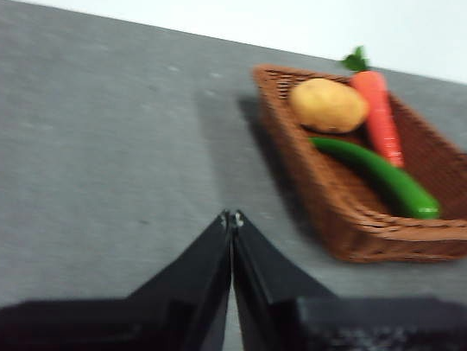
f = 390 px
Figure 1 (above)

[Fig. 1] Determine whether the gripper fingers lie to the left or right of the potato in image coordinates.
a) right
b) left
b
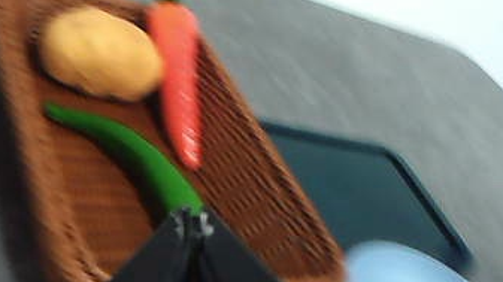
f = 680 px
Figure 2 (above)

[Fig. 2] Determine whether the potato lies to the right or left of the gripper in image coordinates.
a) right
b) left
b
